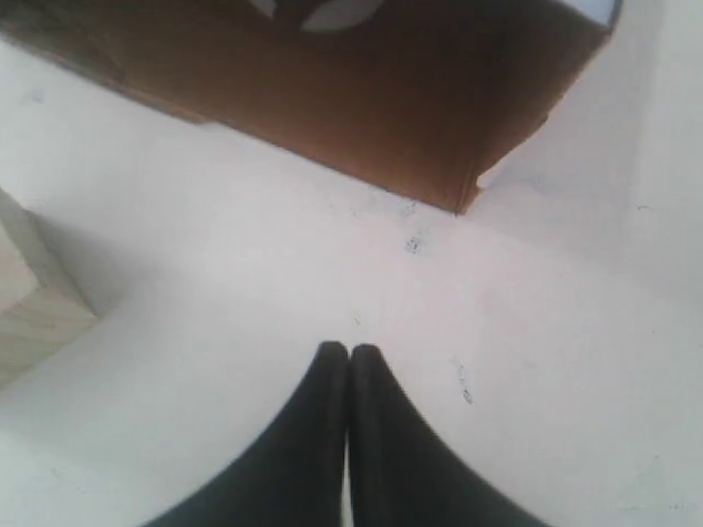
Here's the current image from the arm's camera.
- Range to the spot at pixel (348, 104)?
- Around 266 mm.
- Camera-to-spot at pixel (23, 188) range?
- Estimated at 237 mm.
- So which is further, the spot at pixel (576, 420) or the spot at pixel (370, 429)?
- The spot at pixel (576, 420) is further away.
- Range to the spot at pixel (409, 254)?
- 254 mm, roughly.
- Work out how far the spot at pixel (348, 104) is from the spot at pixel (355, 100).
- Around 5 mm.
